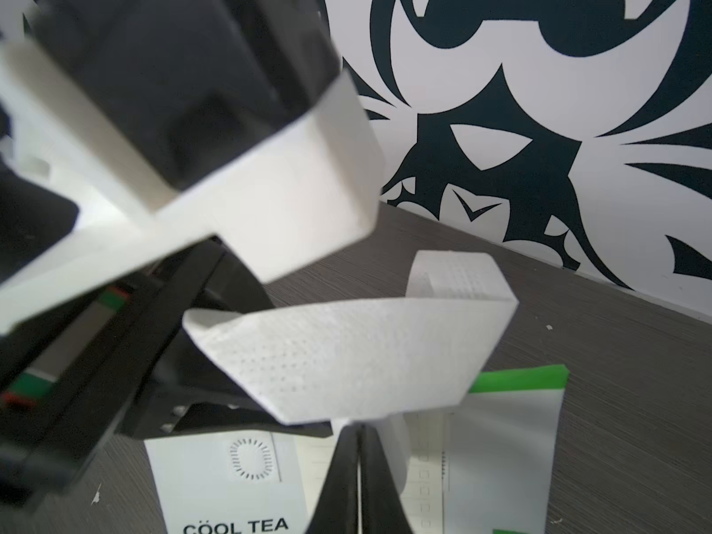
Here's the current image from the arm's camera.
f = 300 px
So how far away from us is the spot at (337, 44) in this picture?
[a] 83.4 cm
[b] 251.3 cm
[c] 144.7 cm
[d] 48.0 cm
[d] 48.0 cm
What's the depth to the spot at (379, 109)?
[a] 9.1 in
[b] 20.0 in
[b] 20.0 in
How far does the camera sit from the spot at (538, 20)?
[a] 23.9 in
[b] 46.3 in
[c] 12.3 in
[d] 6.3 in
[c] 12.3 in
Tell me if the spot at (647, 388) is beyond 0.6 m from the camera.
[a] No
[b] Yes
[a] No
